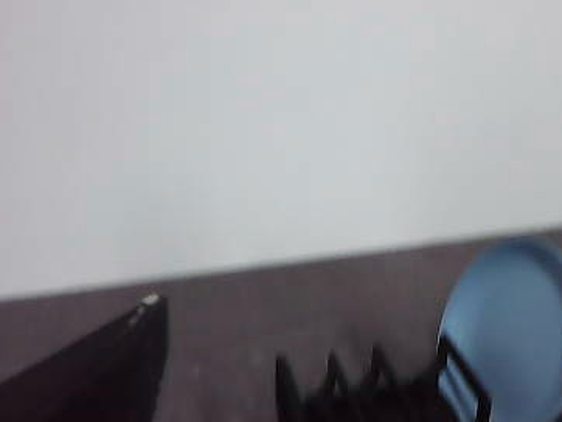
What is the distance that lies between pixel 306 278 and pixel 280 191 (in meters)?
0.122

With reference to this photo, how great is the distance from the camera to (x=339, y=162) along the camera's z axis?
3.088 feet

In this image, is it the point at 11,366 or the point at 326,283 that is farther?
the point at 326,283

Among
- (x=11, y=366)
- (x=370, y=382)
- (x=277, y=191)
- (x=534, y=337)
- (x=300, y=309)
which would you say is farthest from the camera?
(x=277, y=191)

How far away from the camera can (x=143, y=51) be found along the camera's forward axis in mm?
835

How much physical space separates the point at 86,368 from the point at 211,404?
2.190 ft

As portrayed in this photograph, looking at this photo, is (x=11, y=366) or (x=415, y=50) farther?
(x=415, y=50)

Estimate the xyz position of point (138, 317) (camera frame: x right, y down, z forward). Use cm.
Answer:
(-2.4, 1.8, 12.5)

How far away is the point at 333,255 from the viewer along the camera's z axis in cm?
100.0

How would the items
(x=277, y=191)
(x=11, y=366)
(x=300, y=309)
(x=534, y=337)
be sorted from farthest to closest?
1. (x=277, y=191)
2. (x=300, y=309)
3. (x=11, y=366)
4. (x=534, y=337)

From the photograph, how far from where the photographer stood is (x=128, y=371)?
0.118 m

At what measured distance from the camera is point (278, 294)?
92.2 cm

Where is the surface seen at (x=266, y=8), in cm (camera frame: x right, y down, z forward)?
(-1.8, -24.1, 83.6)

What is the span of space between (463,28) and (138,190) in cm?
46.2

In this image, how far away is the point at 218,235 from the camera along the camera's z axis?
3.140 ft

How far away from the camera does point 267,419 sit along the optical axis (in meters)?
0.725

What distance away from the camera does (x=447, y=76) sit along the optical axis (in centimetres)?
91.3

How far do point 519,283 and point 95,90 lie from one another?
20.58 inches

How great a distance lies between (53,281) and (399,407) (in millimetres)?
475

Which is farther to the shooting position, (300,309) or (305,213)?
(305,213)

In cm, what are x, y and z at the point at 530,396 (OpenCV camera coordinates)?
(22.7, 17.0, 63.2)

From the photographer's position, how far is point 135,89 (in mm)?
853

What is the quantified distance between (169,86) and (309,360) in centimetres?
36.1
